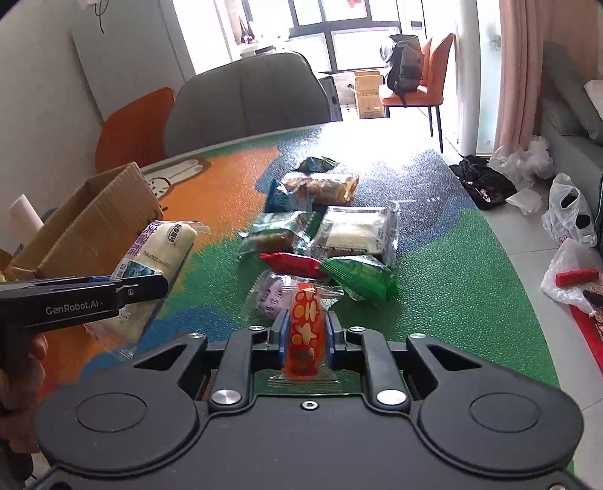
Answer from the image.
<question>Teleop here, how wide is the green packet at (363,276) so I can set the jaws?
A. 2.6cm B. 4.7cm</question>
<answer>B.</answer>
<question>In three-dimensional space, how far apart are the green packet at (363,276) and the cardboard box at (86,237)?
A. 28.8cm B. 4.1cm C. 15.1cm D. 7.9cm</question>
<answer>A.</answer>
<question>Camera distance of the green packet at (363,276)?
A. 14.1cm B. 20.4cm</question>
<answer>B.</answer>
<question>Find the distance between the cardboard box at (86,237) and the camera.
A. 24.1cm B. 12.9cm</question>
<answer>A.</answer>
